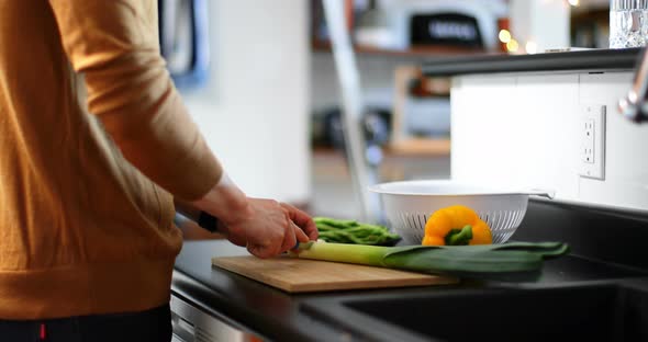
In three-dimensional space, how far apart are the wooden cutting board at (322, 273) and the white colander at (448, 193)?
Around 38.1 cm, point to point.
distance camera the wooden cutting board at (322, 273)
The depth is 196.7 cm.
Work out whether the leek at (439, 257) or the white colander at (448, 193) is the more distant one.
The white colander sits farther back.
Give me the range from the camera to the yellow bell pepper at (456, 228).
About 209.6 cm from the camera.
